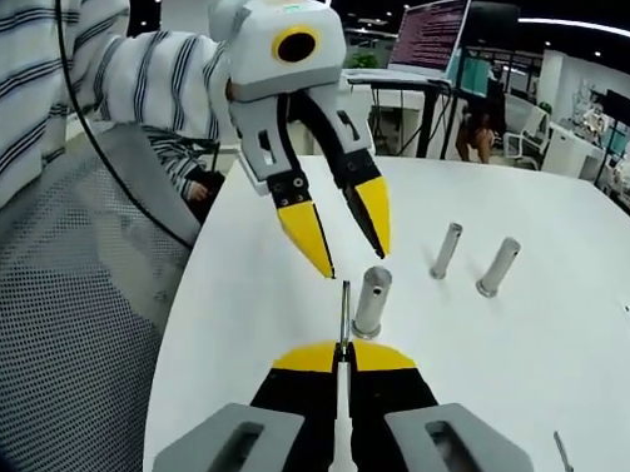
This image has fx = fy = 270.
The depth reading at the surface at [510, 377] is 15.5 cm.
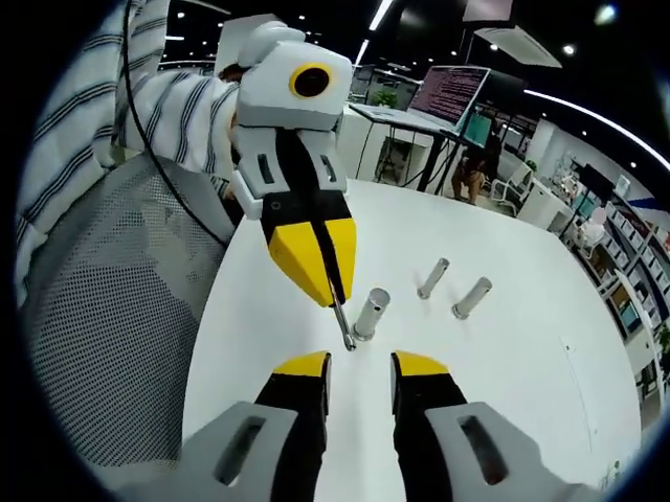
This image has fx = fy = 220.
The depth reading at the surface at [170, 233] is 19.8 cm.
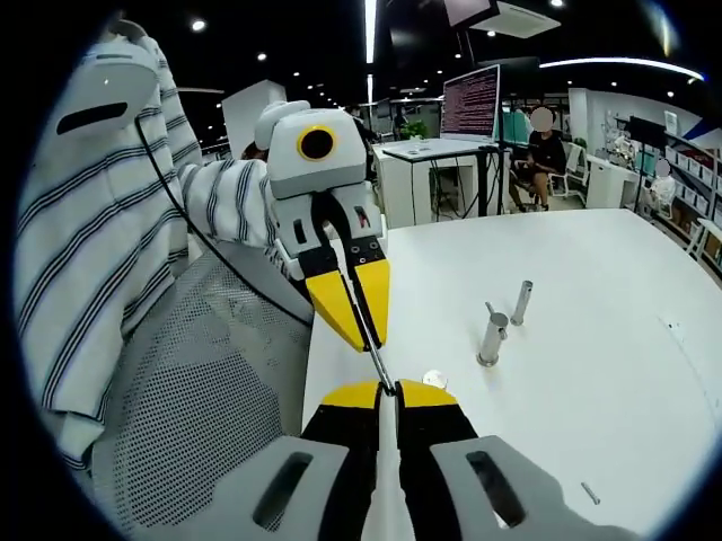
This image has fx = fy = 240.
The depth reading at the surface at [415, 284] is 37.3 cm.
